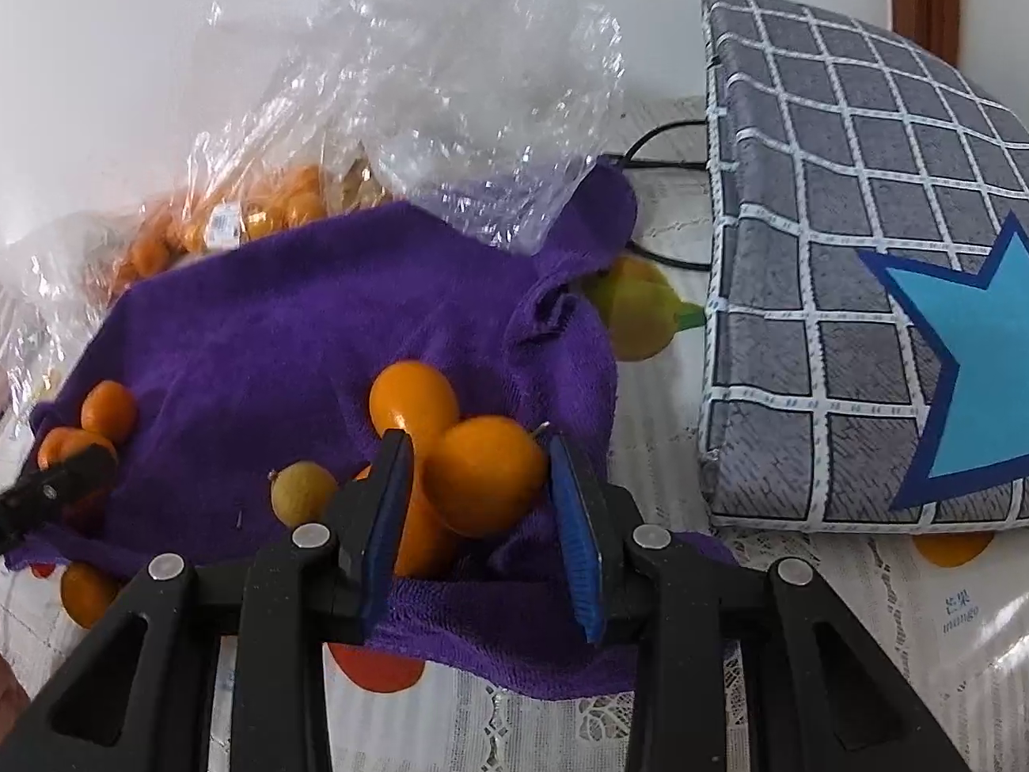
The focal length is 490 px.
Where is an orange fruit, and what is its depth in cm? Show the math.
Position in the image: (486, 469)
Opposite edges: (437, 514), (531, 436)
Span in pixels = √((531 - 437)² + (514 - 436)²) = 122 px
Actual span ≈ 2.9 cm
Depth = focal length · actual span / span in pixels = 490 · 2.9 / 122 = 11.6 cm
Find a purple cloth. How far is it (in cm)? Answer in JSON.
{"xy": [253, 355], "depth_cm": 25.3}
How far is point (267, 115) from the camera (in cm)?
36.0
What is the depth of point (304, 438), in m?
0.198
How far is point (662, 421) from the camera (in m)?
0.166
